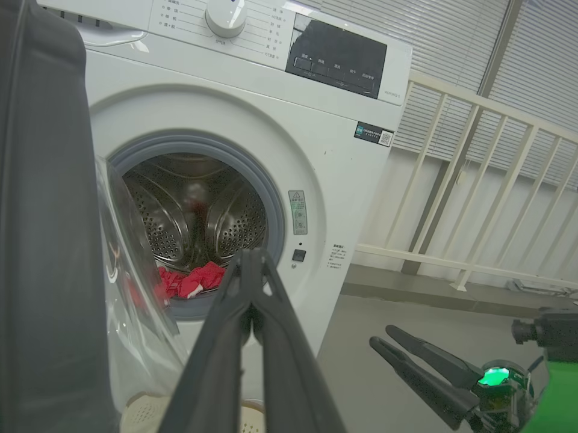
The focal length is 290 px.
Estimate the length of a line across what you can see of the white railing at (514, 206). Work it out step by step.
True size ≈ 90.9 cm
Opposite edges: (492, 274), (544, 120)
Size in the image = √((544 − 492)² + (274 − 120)²) = 163 px
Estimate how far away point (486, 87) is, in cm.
141.8
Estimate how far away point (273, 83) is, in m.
0.417
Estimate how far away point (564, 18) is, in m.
1.358
